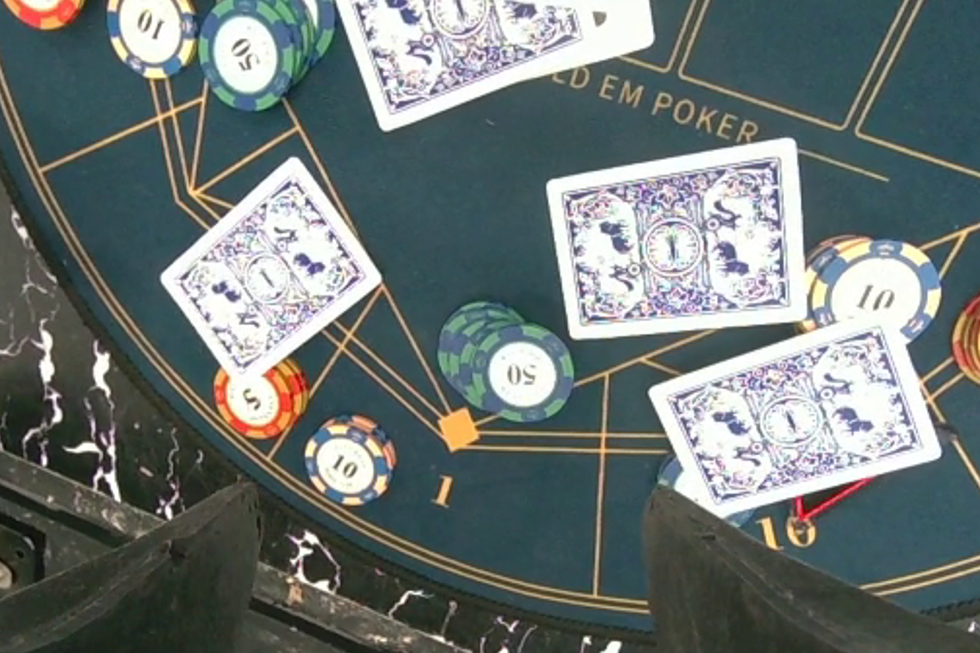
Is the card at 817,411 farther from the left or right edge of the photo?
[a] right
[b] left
[b] left
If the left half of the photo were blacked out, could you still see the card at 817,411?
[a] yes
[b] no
[a] yes
